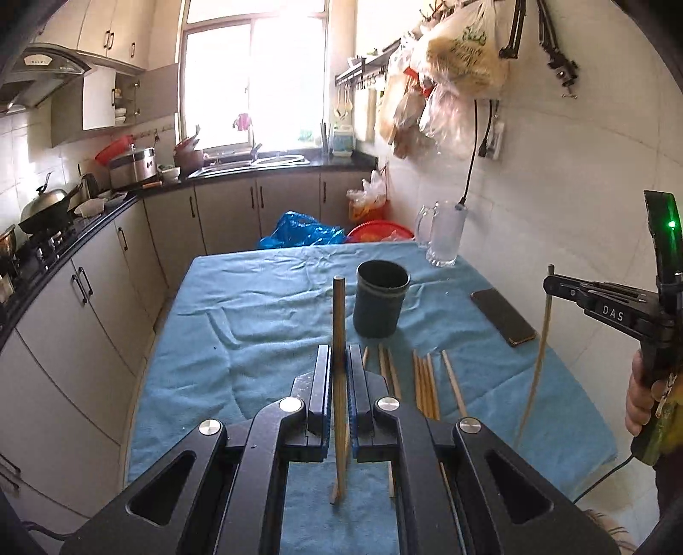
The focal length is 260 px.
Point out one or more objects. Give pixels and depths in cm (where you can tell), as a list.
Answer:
- chopstick (338, 325)
- cloth (239, 307): 46.4 cm
- cup (380, 303): 37.7 cm

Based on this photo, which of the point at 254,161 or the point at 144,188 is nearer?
the point at 144,188

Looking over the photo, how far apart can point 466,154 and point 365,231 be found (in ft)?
1.759

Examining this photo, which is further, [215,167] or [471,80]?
[215,167]

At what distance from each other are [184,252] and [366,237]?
3.807 ft

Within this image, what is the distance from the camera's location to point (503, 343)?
409 mm

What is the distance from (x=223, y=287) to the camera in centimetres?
51.4

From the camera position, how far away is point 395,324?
423 mm

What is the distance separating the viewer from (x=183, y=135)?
153.5cm

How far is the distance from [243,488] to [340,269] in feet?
1.822

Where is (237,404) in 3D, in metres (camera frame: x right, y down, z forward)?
(-0.134, 0.157, 0.300)

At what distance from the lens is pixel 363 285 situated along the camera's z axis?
0.375 metres

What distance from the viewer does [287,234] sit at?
3.347ft

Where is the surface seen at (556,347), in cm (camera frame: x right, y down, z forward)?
(55.0, 15.8, 48.2)

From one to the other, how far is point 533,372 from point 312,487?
0.390m

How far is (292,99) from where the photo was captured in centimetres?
162.1

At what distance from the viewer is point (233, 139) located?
5.538ft

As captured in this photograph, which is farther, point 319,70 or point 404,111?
point 319,70
